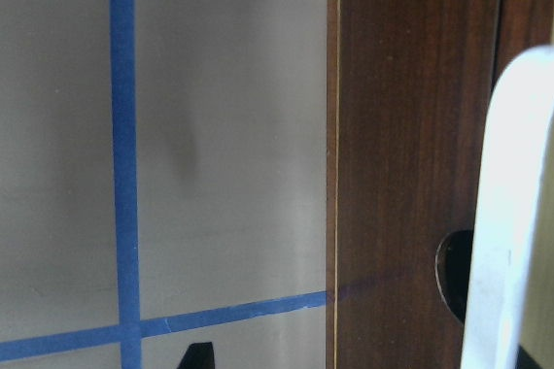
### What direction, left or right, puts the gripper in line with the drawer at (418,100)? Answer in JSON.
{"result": "right"}

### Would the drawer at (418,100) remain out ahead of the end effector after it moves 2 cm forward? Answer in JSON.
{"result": true}

